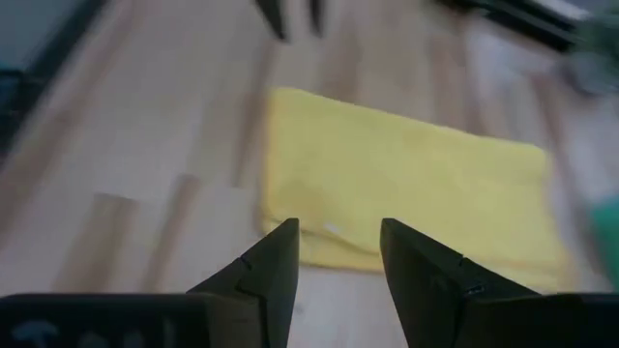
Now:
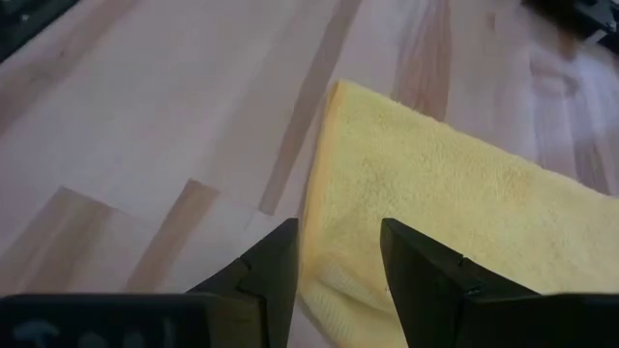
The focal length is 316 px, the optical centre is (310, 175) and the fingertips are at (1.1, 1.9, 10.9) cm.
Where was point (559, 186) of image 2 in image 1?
[449, 135]
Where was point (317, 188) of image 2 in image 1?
[270, 164]
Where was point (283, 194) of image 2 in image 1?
[247, 172]
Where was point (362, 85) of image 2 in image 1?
[292, 87]
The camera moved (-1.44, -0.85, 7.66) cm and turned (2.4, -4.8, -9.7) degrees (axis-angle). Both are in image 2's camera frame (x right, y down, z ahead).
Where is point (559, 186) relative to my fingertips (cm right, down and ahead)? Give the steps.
In image 1: (449, 135)
Lens distortion: small
With the camera's turn undone = (449, 135) rotated by (-2.4, 4.8, 9.7) degrees = (485, 174)
Parallax in x = 485 - 559 = -74 px
Pixels from centre = 485 - 310 = 175 px
Depth = (focal length * move right - pixels from centre * move ahead) / parallax = (316 * (-1.44) - 175 * 7.66) / (-74) = (-455.04 - 1340.5) / (-74) = -1795.54 / (-74) = 24.3 cm
Right of the camera ≈ 19.5 cm
Down from the camera ≈ 0.8 cm
From the fingertips = (right, down, depth) - fingertips = (19.5, 0.8, 24.3) - (1.1, 1.9, 10.9) = (18.4, -1.1, 13.4) cm
Between the fingers? no
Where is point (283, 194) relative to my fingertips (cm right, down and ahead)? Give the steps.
In image 1: (247, 172)
Lens distortion: small
With the camera's turn undone = (247, 172) rotated by (-2.4, 4.8, 9.7) degrees = (274, 177)
Parallax in y = 177 - 194 = -17 px
Pixels from centre = 177 - 175 = 2 px
Depth = (focal length * move down - pixels from centre * move ahead) / parallax = (316 * (-0.85) - 2 * 7.66) / (-17) = (-268.6 - 15.32) / (-17) = -283.92 / (-17) = 16.7 cm
Right of the camera = (x - centre x) * depth / focal length = (283 - 310) * 16.7 / 316 = -1.4 cm
Down from the camera = (y - centre y) * depth / focal length = (194 - 175) * 16.7 / 316 = 1.0 cm
From the fingertips = (right, down, depth) - fingertips = (-1.4, 1.0, 16.7) - (1.1, 1.9, 10.9) = (-2.5, -0.9, 5.8) cm
Between the fingers? no
